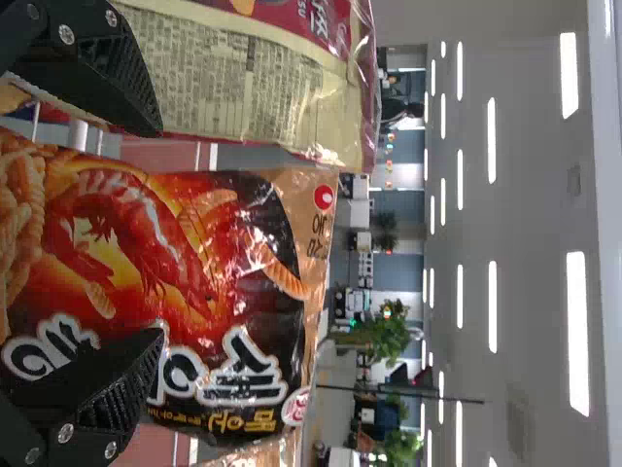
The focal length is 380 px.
- camera depth of pixel (x=119, y=352): 0.132 meters.
- pixel (x=199, y=324) camera distance: 0.186 meters.
- pixel (x=47, y=246) observed depth: 0.176 meters.
- deeper of pixel (x=32, y=396) and pixel (x=251, y=57): Pixel (x=251, y=57).
- closer: pixel (x=128, y=32) or pixel (x=121, y=163): Pixel (x=128, y=32).
- 3D dist pixel (x=128, y=32) to pixel (x=199, y=324): 0.127 meters.
